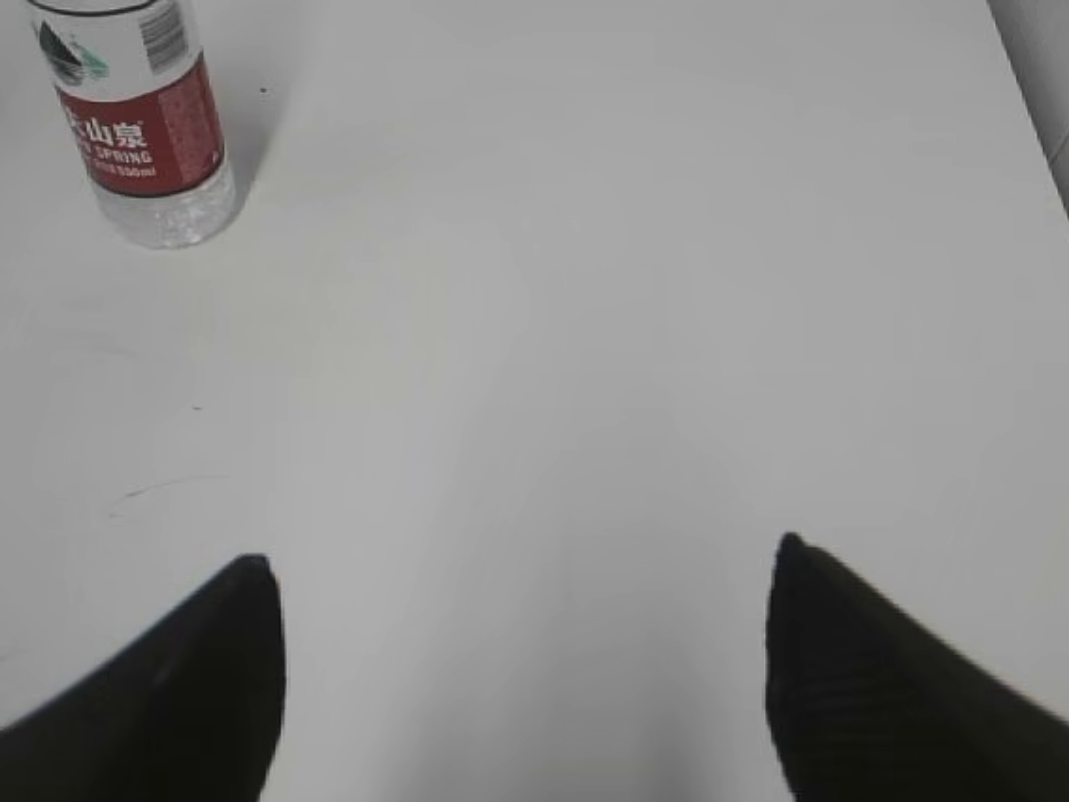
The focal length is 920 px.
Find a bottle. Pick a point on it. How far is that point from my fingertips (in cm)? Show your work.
Where the fingertips would meet: at (527, 612), depth ≈ 12.1 cm
Bottle: at (132, 117), depth ≈ 38.8 cm
Forward = object depth − fingertip depth = 38.8 − 12.1 = 26.7 cm
Right of the fingertips ≈ -16.7 cm
Down from the fingertips ≈ -15.1 cm
Straight-line distance = √(forward² + right² + down²) = √(26.7² + (-16.7)² + (-15.1)²) = 34.9 cm
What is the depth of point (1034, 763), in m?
0.07
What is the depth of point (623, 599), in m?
0.36
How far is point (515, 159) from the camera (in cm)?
51.4
